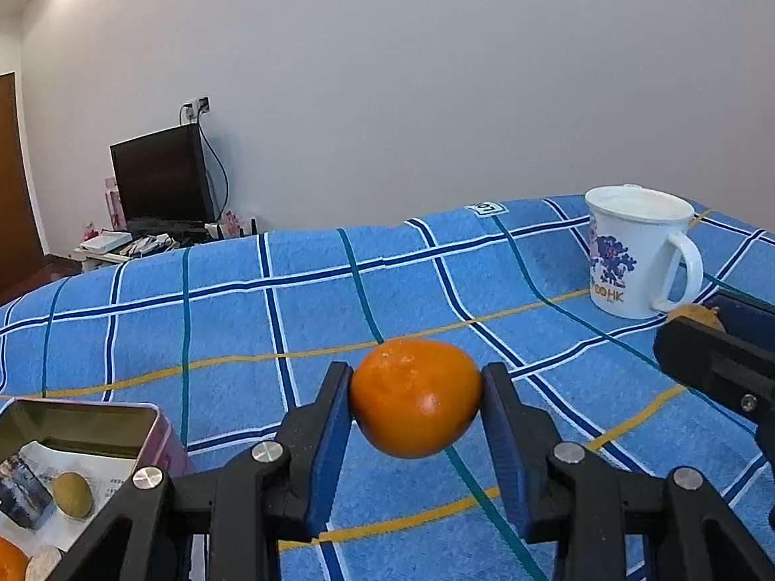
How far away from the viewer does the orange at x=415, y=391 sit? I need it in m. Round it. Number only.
0.10
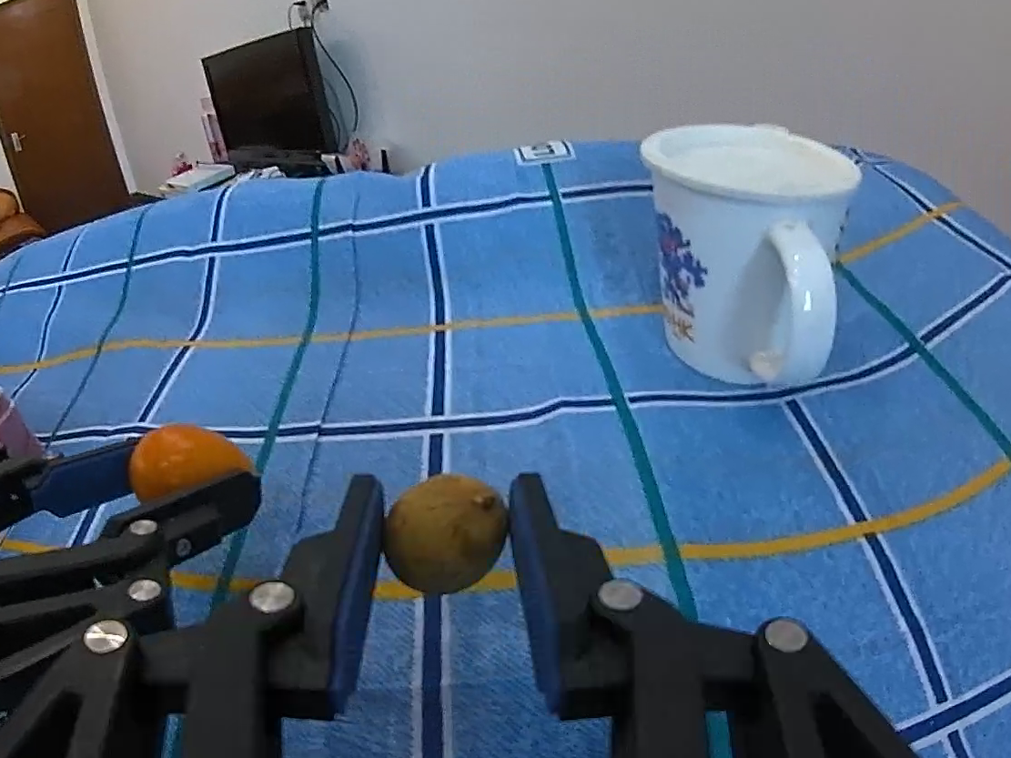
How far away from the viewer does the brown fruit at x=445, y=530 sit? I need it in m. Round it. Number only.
0.11
